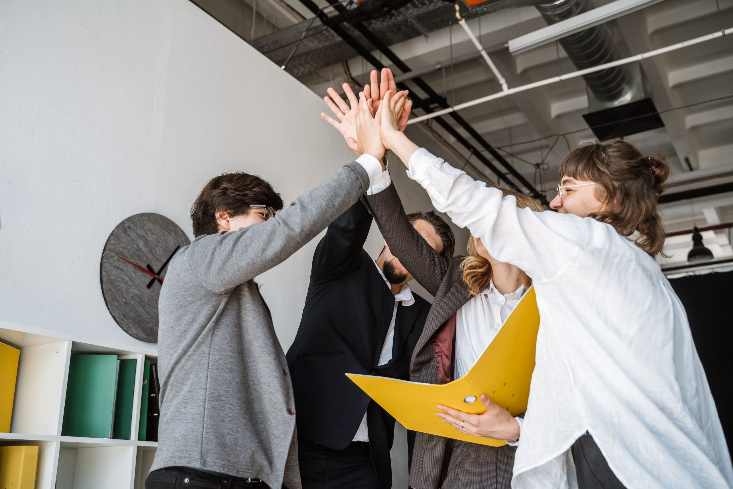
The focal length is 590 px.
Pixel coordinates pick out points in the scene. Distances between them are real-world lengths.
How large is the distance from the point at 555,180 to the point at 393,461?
15.6ft

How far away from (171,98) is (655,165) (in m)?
2.35

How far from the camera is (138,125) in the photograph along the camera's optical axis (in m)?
2.76

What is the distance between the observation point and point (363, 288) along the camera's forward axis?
2047mm

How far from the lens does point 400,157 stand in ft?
4.54

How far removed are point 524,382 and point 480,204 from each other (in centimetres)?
54

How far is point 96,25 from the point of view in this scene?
2.65 meters

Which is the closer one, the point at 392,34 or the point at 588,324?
the point at 588,324

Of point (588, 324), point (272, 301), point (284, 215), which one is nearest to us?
point (588, 324)

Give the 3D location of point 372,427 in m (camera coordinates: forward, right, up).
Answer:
(1.85, 0.02, -0.57)

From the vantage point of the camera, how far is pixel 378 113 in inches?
64.9

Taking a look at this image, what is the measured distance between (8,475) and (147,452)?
64cm

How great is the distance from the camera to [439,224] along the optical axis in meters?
2.51

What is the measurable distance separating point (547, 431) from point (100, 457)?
1.77 metres

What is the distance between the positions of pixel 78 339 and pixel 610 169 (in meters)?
1.73

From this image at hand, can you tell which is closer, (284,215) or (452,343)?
(284,215)

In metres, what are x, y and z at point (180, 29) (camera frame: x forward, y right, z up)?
(3.11, -0.98, 1.14)

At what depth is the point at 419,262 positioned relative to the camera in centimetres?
195

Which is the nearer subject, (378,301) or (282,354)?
(282,354)

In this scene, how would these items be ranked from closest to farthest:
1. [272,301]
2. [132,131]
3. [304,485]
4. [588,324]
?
[588,324] → [304,485] → [132,131] → [272,301]

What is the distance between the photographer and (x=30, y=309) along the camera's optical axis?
7.22 ft

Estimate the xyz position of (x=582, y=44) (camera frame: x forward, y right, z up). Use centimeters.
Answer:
(429, 158, 146)

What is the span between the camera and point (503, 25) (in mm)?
4691
